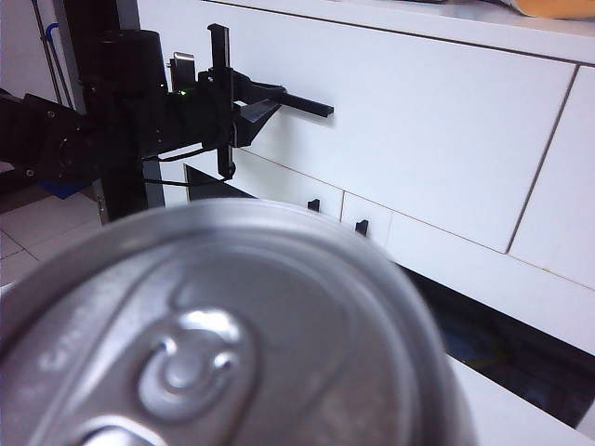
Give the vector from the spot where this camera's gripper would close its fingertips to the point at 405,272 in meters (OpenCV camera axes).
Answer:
(0.139, 0.027, 0.437)

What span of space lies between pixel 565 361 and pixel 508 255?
0.425ft

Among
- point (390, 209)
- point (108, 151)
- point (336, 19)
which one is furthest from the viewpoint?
point (390, 209)

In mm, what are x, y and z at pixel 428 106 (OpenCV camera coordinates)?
(126, -116, 427)

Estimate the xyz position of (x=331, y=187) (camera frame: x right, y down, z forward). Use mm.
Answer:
(37, -45, 551)

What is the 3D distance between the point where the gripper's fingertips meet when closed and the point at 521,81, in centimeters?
37.0

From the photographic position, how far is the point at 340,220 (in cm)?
56.4

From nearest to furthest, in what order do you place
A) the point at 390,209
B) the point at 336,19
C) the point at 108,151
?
the point at 108,151 < the point at 336,19 < the point at 390,209

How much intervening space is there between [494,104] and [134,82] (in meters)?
0.32

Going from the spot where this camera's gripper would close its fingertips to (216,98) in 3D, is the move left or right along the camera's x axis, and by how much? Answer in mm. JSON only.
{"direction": "left", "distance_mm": 83}

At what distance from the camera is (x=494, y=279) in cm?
45.8

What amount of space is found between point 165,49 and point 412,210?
453mm

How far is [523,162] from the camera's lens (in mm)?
391

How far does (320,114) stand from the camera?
0.50 metres

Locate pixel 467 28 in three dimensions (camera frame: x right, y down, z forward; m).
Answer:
(0.145, -0.170, 0.374)

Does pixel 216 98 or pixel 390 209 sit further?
pixel 390 209

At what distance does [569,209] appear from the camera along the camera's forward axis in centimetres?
38.2

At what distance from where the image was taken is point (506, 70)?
14.54 inches

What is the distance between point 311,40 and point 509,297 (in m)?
0.36

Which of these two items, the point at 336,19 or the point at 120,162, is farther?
the point at 336,19

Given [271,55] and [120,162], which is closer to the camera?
[120,162]

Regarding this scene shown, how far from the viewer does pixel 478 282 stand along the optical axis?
1.546 ft

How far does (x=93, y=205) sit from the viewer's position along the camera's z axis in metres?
2.24

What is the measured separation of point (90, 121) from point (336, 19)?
266mm

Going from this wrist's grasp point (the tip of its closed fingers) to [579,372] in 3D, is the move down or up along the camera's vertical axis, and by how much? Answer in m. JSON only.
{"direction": "down", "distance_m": 0.119}

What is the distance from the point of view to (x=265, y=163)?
0.61 meters

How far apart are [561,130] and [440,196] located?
5.13 inches
